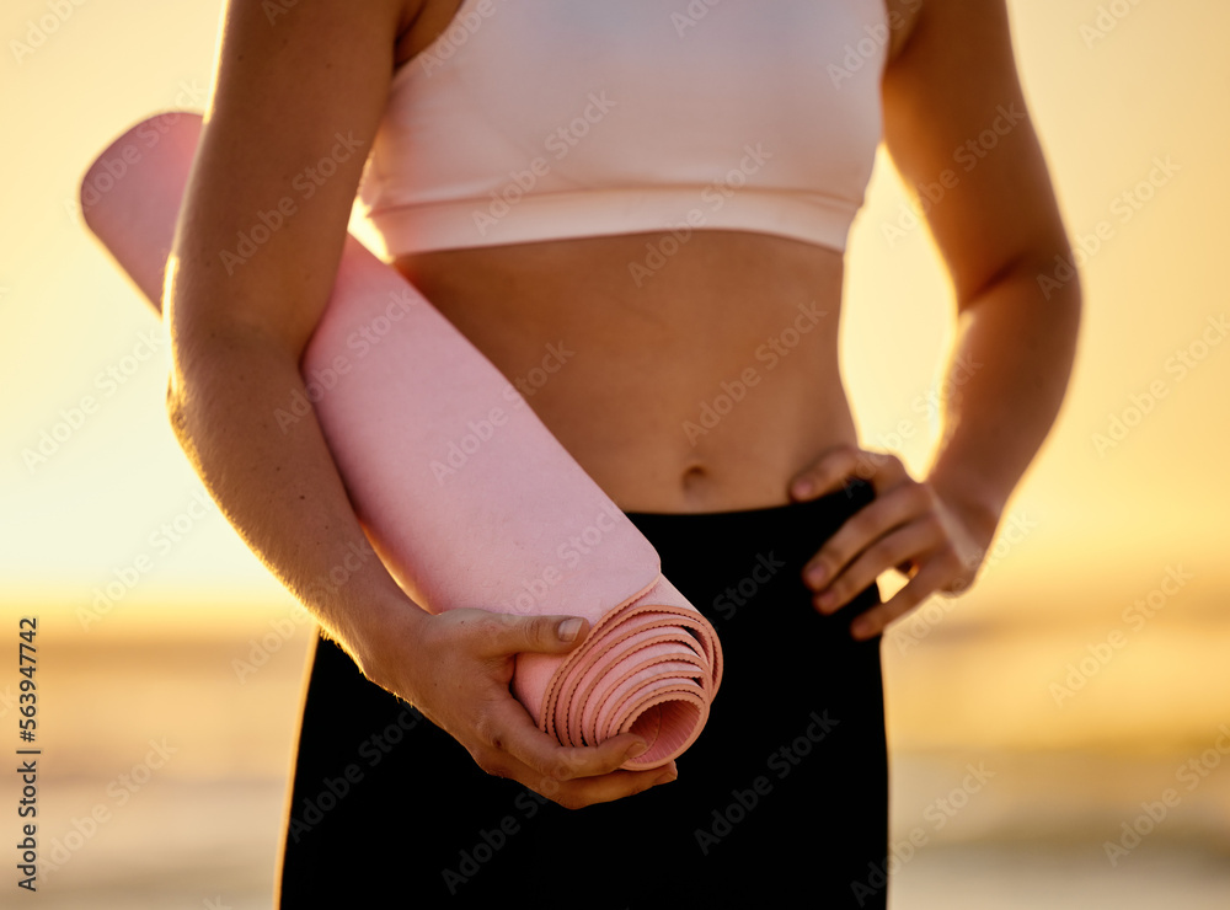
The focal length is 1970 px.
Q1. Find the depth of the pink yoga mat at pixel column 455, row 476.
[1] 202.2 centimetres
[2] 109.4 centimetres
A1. [2]

